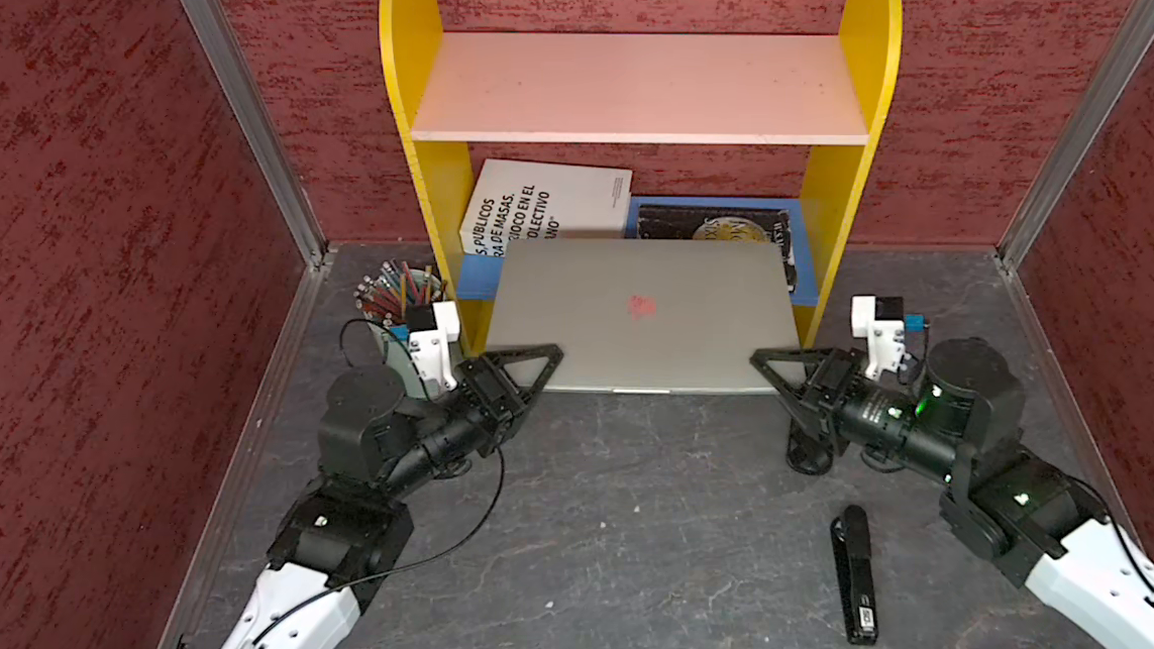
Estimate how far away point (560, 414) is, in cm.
102.1
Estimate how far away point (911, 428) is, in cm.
59.6
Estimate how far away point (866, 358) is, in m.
0.64
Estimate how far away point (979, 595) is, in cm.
87.4
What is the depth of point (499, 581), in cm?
87.8
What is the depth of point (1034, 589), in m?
0.52
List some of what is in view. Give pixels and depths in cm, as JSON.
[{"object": "black stapler", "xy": [861, 619], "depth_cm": 82.1}]
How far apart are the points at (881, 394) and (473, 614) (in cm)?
54.4
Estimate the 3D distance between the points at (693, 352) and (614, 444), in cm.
34.5
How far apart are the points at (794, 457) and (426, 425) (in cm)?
53.5
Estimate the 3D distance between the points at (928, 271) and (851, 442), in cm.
66.2
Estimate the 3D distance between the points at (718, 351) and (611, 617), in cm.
37.1
